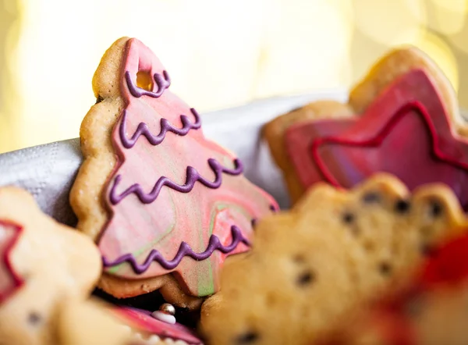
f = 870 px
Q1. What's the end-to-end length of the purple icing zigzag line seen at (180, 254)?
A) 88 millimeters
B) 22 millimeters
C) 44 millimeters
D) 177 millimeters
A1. C)

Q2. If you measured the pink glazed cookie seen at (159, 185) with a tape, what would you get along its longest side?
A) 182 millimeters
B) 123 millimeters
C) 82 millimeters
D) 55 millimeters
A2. C)

